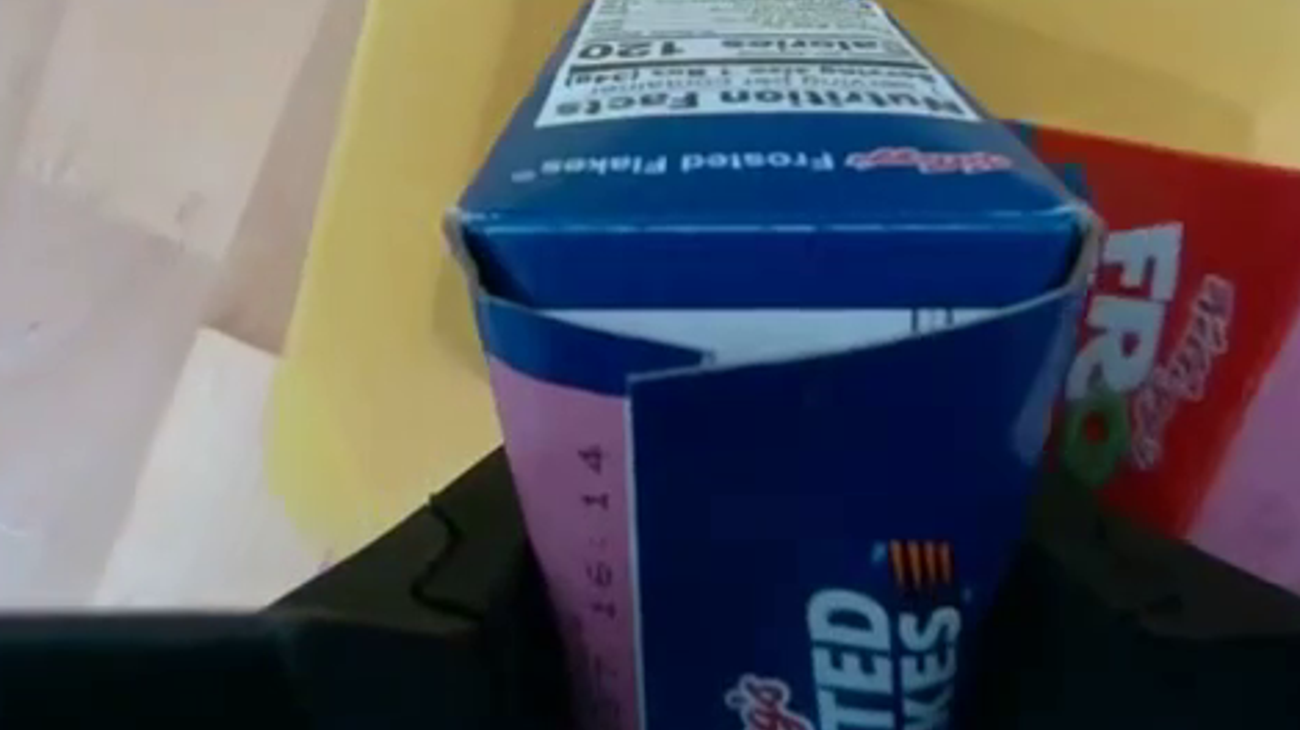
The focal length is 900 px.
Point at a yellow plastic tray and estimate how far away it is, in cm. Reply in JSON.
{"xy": [1118, 31], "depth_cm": 19.0}
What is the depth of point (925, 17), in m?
0.19
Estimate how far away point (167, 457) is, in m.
0.20
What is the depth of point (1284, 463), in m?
0.08
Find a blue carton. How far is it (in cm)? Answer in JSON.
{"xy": [773, 247], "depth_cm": 5.5}
